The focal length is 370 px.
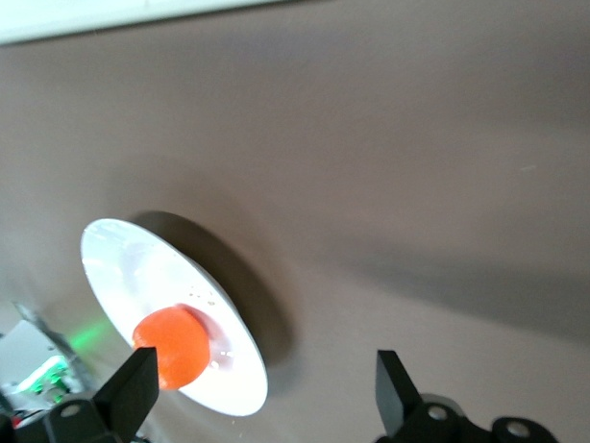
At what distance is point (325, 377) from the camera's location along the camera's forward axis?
0.998 ft

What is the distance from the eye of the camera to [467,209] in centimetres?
17.5

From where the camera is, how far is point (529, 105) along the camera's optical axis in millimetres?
142

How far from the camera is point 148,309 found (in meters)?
0.391

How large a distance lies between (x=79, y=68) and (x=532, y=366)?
0.356 meters

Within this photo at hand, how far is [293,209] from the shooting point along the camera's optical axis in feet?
0.762

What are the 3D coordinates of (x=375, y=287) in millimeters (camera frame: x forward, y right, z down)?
(229, 49, 41)

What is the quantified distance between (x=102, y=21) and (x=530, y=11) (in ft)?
0.787

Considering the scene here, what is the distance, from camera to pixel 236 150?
23.4cm

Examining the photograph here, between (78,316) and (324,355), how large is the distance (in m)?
0.472

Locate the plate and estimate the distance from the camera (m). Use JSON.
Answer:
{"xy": [144, 268], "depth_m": 0.356}

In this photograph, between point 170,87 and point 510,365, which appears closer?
point 510,365

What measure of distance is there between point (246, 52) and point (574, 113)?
5.92 inches

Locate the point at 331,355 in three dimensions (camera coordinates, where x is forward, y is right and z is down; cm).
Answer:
(28.6, 2.8, 10.3)

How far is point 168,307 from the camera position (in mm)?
351

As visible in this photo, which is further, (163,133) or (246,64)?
(163,133)

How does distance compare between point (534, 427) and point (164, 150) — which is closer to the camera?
point (534, 427)

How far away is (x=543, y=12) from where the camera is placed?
0.418 feet
